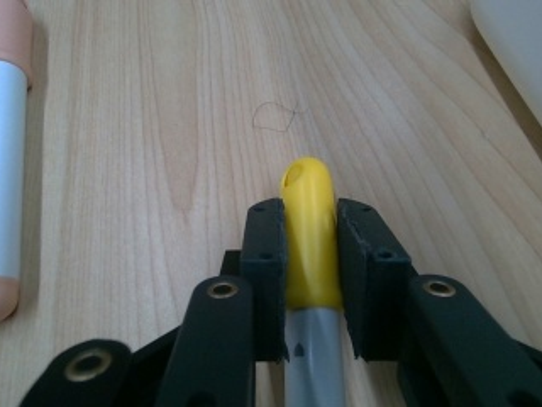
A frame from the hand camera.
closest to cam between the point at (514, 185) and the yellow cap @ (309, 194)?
The closer one is the yellow cap @ (309, 194).
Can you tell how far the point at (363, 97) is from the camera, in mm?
Close to 144 mm.
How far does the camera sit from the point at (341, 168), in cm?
That's 12.8 cm.
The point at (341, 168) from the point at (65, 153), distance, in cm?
I'd say 9.6 cm.
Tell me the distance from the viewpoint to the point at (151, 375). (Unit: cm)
6.3 cm from the camera.
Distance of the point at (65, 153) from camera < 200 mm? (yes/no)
yes
